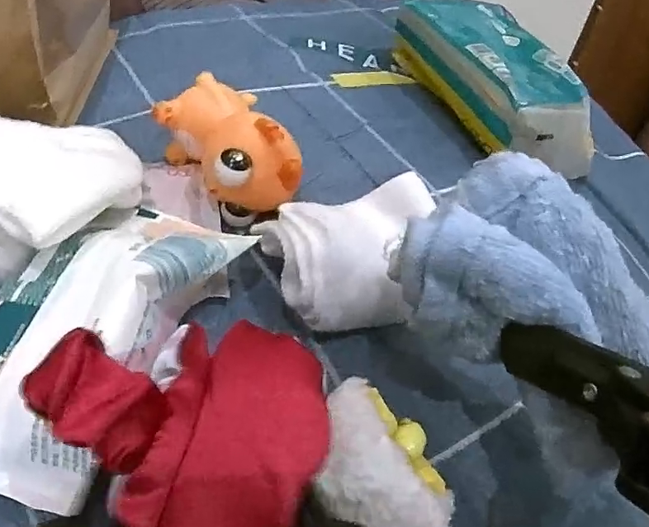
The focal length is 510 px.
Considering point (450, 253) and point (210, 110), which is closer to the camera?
point (450, 253)

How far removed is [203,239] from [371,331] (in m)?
0.084

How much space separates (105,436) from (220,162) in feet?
0.465

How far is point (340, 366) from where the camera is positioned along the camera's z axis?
0.666 ft

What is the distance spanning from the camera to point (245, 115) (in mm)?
218

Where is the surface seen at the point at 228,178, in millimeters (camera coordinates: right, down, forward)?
(-40, -37, 212)

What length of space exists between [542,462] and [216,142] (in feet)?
0.648

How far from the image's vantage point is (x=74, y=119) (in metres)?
0.274

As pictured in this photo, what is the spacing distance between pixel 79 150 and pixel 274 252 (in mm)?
91

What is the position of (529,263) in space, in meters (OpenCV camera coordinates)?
(0.062, -0.002, 0.145)

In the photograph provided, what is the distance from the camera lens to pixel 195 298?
0.192 metres

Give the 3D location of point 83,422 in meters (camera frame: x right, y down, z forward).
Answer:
(-0.049, 0.033, 0.092)

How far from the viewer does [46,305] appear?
5.99 inches

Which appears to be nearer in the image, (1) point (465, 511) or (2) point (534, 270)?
(2) point (534, 270)

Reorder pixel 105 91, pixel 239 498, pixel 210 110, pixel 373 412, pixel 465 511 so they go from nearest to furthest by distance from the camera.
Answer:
pixel 239 498, pixel 373 412, pixel 465 511, pixel 210 110, pixel 105 91

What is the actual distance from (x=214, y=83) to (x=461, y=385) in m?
0.180

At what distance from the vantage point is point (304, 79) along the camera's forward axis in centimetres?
35.5

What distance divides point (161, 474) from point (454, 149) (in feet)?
0.993

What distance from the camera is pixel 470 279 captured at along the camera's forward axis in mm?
148

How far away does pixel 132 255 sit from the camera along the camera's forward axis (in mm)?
162

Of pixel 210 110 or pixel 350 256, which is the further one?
pixel 210 110

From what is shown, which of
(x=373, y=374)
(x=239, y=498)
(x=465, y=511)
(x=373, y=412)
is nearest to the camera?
(x=239, y=498)

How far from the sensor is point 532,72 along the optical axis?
331 millimetres
